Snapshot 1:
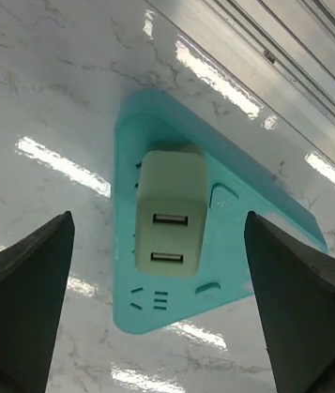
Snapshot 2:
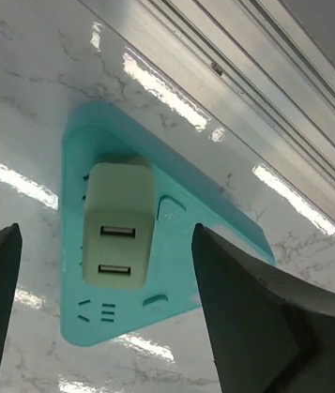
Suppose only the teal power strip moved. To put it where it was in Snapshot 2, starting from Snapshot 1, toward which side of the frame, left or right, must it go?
left

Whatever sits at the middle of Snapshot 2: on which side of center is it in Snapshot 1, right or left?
right

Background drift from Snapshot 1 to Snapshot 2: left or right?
left

